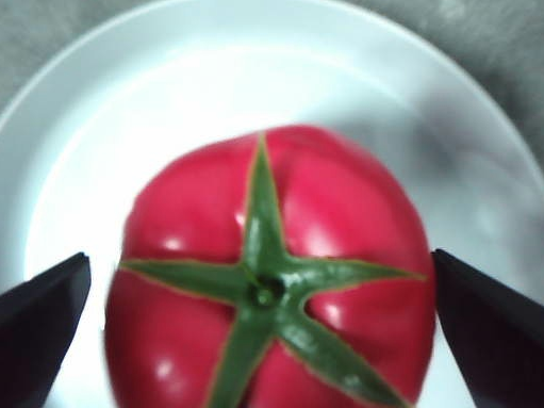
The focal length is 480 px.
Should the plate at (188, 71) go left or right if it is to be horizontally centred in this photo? right
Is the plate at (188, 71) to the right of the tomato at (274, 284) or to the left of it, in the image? left
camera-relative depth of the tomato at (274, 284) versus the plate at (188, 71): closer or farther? closer
